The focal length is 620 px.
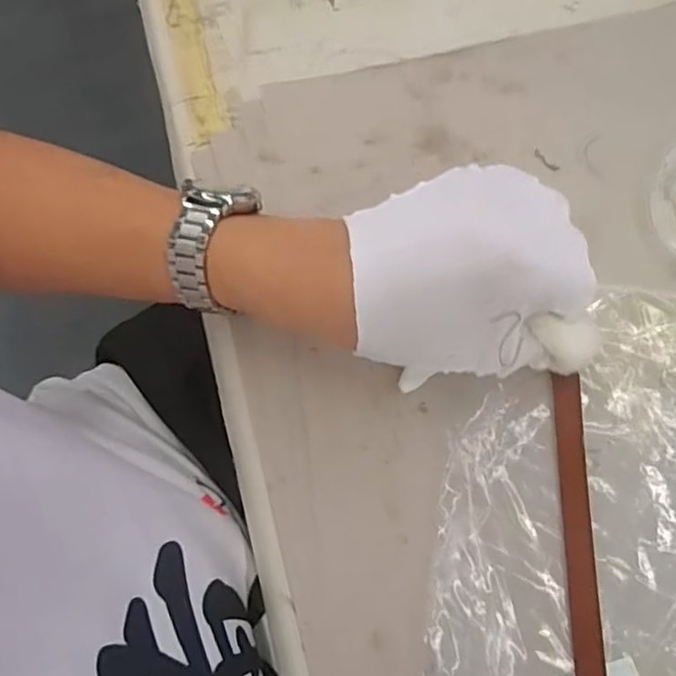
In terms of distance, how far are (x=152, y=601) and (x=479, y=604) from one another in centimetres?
16.4

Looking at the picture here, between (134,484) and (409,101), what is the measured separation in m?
0.31

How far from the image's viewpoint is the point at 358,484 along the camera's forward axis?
34.8 cm

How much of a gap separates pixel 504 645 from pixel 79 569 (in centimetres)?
20.9

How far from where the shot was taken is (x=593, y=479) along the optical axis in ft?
1.10

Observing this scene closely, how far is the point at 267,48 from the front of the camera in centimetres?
48.8

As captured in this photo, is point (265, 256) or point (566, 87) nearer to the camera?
point (265, 256)

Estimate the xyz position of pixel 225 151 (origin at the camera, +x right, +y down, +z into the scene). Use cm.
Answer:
(-7.2, -12.1, 44.7)

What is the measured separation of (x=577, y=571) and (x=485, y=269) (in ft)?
0.58

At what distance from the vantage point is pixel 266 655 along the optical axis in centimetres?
36.0

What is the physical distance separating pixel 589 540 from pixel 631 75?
306 millimetres

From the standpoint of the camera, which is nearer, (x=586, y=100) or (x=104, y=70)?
(x=586, y=100)

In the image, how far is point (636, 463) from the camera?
1.097 ft

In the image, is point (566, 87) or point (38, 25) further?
point (38, 25)

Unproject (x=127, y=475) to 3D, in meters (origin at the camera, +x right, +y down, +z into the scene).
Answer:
(-0.097, 0.067, 0.296)

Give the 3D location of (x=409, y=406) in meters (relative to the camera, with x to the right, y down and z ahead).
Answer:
(0.044, 0.042, 0.361)

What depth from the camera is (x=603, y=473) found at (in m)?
0.34

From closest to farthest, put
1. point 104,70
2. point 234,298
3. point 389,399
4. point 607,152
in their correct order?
1. point 234,298
2. point 389,399
3. point 607,152
4. point 104,70

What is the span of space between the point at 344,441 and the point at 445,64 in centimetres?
26.6

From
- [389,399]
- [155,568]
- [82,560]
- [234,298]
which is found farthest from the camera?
[389,399]

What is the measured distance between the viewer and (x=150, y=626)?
0.28m

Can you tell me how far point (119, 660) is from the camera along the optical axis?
257mm

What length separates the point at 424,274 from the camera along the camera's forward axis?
283mm
